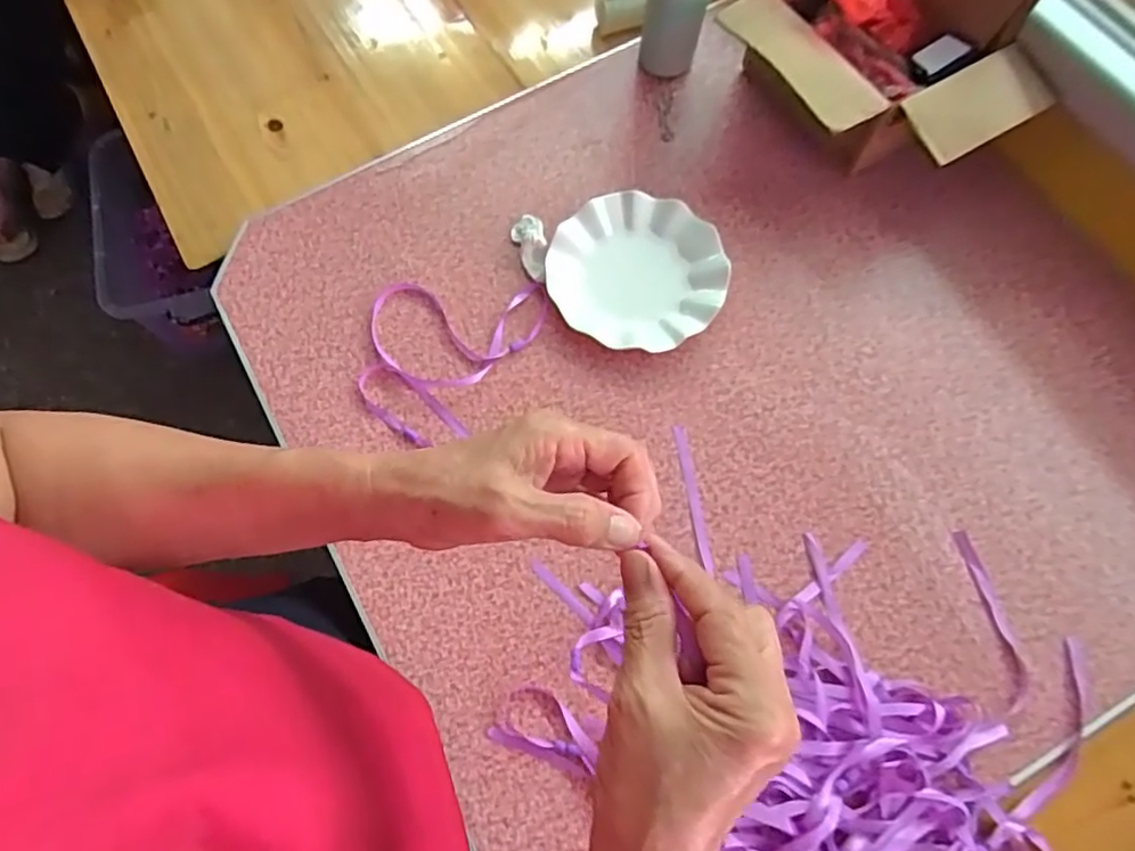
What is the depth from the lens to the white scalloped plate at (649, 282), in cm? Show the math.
Edge pixels: (544, 271), (731, 271)
True span across the line of sight ≈ 19.7 cm
Span in the image = 731 - 544 = 187 px
Focal length ≈ 670 px
Depth = focal length * true span / span in the image = 670 * 19.7 / 187 = 70.6 cm
